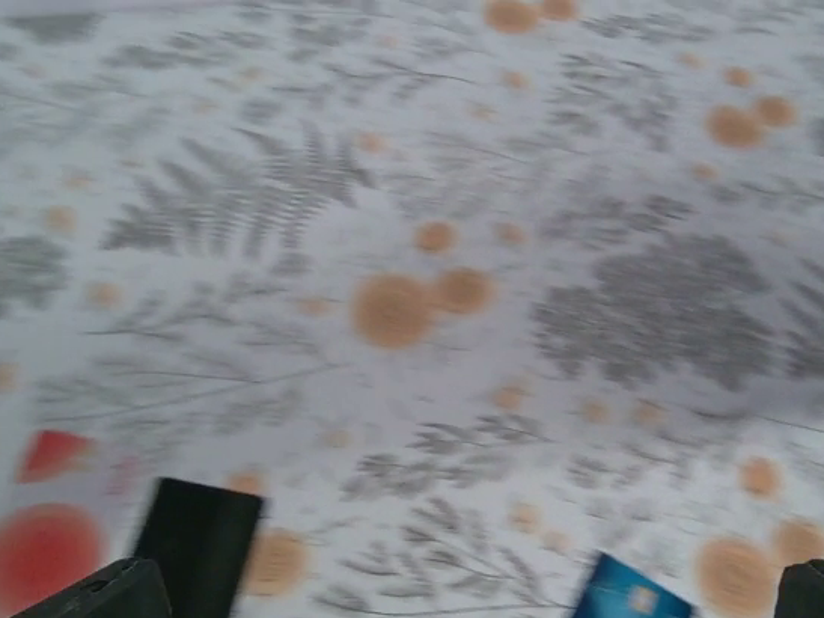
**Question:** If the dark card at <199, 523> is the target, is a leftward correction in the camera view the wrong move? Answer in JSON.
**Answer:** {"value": "no"}

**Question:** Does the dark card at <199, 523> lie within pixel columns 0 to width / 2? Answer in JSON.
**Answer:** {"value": "yes"}

